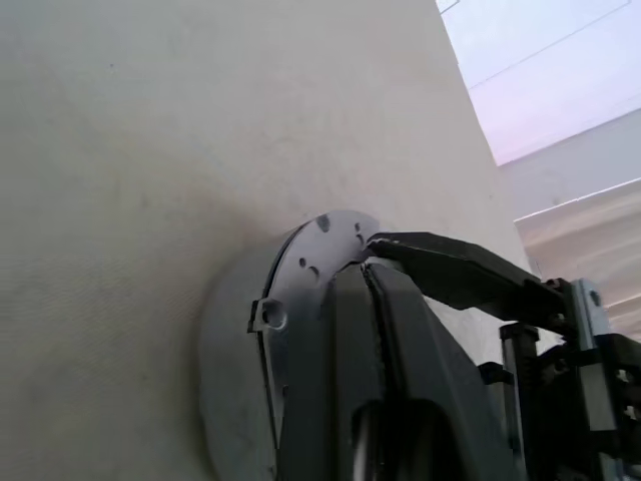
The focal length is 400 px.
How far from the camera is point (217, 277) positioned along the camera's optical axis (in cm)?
12.2

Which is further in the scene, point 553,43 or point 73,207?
point 553,43

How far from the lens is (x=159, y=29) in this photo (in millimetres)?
133

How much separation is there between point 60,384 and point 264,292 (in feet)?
0.153

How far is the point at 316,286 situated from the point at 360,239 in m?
0.038

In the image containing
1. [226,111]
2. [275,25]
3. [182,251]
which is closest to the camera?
[182,251]

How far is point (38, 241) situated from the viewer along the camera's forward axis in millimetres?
87

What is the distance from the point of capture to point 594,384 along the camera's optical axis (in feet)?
0.382

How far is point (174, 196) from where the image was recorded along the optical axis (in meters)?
0.118

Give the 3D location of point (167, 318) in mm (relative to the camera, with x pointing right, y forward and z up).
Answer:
(-40, 105, -21)

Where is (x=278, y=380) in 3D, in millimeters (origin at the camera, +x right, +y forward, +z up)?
(-8, 86, -31)

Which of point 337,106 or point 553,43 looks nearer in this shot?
point 337,106

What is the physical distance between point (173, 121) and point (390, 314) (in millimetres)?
96

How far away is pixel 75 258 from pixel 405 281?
0.249 ft

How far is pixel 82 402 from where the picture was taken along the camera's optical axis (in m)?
0.084

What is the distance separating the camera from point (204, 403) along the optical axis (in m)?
0.103

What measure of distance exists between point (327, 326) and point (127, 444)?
0.056 metres

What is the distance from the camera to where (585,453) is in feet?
0.369

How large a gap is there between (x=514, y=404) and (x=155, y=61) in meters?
0.171

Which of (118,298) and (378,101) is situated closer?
(118,298)

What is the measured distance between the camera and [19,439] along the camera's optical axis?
2.91 inches

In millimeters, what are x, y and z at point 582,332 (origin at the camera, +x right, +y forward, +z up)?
(90, 130, -32)

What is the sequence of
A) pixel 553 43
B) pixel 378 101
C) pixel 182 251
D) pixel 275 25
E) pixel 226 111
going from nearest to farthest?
1. pixel 182 251
2. pixel 226 111
3. pixel 275 25
4. pixel 378 101
5. pixel 553 43
